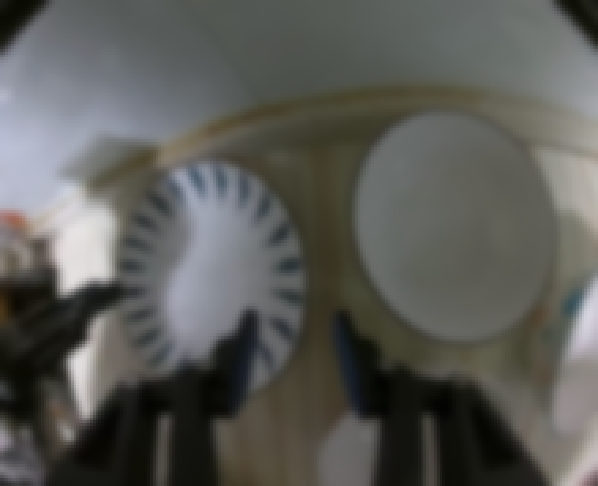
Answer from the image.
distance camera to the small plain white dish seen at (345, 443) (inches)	6.2
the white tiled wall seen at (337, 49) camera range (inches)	4.7
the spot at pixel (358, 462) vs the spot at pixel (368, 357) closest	spot at pixel (368, 357)
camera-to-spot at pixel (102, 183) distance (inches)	8.8
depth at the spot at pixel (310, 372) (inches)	6.8
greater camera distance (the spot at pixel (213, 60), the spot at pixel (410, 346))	spot at pixel (410, 346)
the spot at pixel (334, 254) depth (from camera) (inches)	7.1
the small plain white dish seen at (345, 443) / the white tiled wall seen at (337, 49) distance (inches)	11.2
